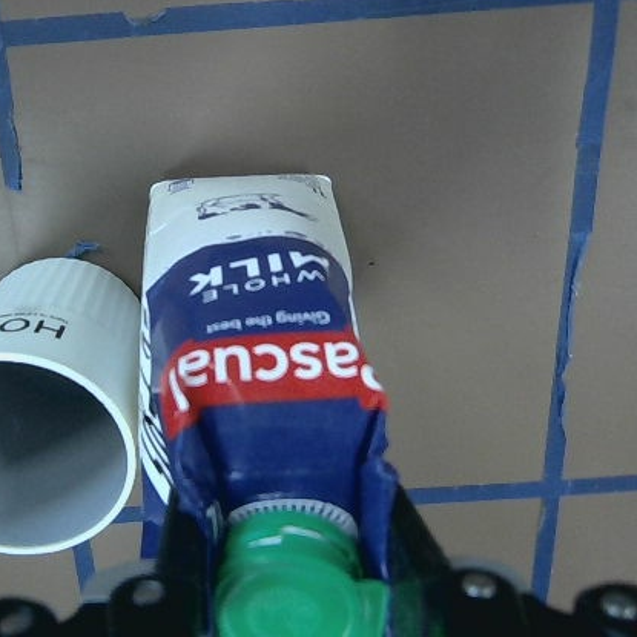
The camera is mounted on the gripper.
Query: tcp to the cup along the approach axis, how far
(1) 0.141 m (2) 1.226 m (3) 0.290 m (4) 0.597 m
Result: 1
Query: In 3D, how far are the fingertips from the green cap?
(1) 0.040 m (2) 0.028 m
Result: 2
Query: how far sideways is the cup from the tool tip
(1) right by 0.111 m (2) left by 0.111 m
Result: 2
